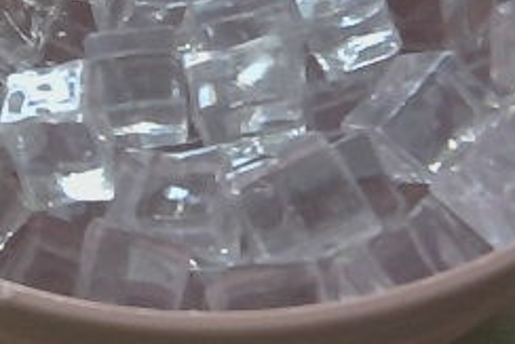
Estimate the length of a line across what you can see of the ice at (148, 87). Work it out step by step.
True size ≈ 2.3 cm
Edges: (88, 89), (185, 86)
Size in pixels = √((185 - 88)² + (89 - 86)²) = 97 px
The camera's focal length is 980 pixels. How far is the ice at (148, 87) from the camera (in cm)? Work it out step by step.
Depth = focal length · true size / size in pixels = 980 · 2.3 / 97 = 23.2 cm
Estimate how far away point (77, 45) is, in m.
0.254
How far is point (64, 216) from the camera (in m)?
0.200
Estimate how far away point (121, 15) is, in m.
0.245
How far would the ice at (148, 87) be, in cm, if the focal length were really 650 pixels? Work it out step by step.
Depth = focal length · true size / size in pixels = 650 · 2.3 / 97 = 15.4 cm
